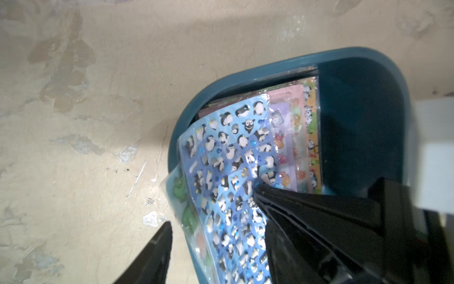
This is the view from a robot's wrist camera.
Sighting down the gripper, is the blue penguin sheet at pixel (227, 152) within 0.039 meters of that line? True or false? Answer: True
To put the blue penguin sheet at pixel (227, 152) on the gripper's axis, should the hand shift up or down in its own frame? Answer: The gripper should go up.
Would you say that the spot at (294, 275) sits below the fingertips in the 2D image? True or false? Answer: True.
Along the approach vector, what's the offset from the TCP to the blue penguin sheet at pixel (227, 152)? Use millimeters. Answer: 42 millimeters in the pointing direction.
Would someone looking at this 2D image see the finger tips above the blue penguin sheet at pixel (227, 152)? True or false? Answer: False.
